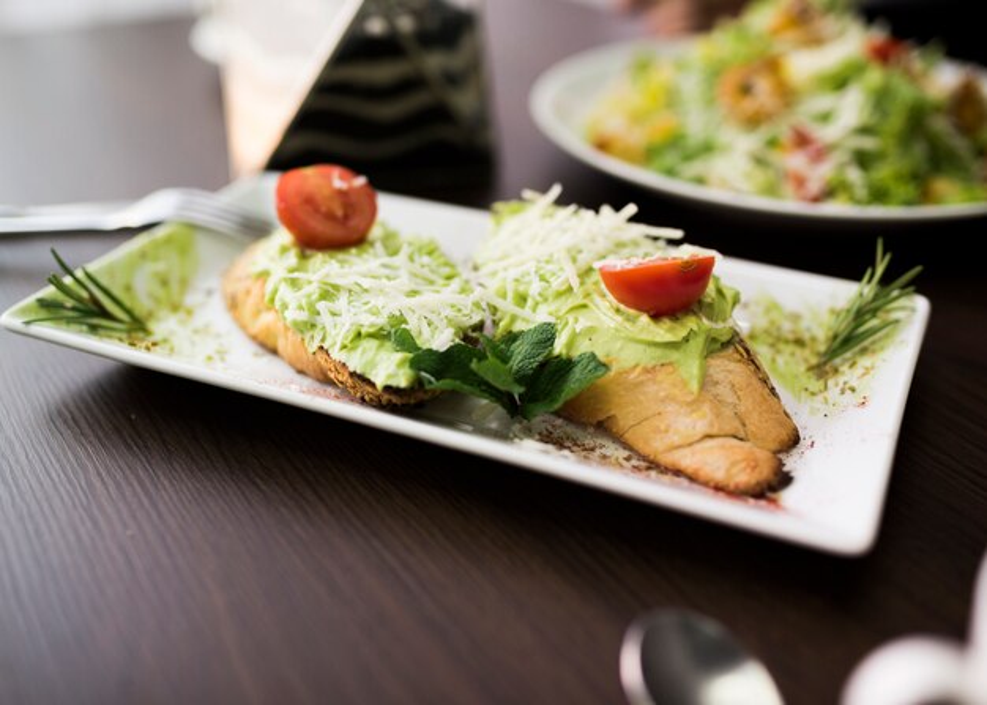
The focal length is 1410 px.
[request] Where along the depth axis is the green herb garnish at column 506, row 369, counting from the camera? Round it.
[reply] Its depth is about 39 cm.
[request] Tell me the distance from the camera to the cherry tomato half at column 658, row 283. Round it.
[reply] I'd say 40 cm.
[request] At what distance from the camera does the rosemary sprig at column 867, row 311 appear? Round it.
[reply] 43 cm or so.
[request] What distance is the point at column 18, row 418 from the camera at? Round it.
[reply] I'd estimate 41 cm.
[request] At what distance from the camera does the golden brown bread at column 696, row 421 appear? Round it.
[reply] It's 39 cm away.
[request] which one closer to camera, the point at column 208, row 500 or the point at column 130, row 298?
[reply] The point at column 208, row 500 is closer.
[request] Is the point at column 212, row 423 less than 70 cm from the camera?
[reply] yes
